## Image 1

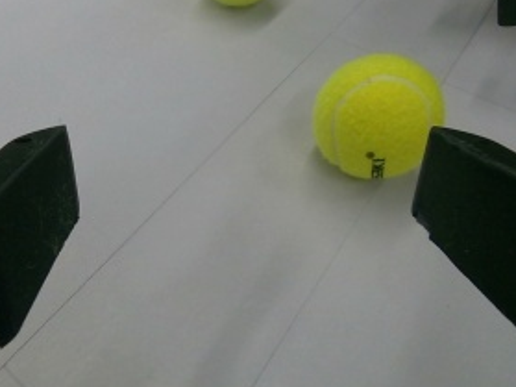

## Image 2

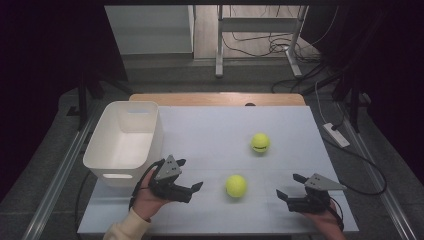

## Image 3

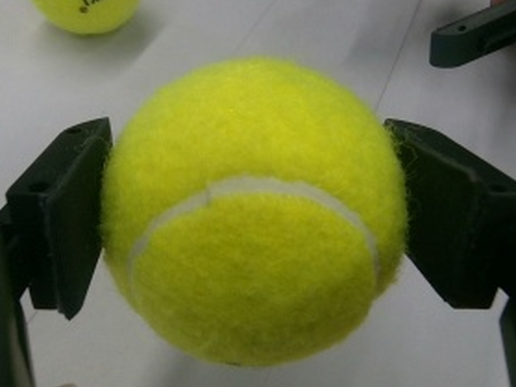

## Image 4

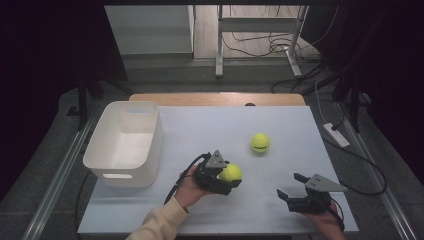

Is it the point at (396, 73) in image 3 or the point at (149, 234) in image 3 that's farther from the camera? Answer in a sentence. From the camera's viewpoint, the farther of the point at (396, 73) in image 3 and the point at (149, 234) in image 3 is the point at (396, 73) in image 3.
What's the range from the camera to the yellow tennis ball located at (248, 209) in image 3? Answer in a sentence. The yellow tennis ball located at (248, 209) in image 3 has a depth from the camera of 0.072 metres.
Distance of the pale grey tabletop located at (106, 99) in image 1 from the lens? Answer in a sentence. The z-distance from the camera to the pale grey tabletop located at (106, 99) in image 1 is 0.261 metres.
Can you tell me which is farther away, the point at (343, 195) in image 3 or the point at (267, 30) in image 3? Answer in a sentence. Of the point at (343, 195) in image 3 and the point at (267, 30) in image 3, the camera is farther from the point at (267, 30) in image 3.
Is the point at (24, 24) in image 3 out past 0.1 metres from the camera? yes
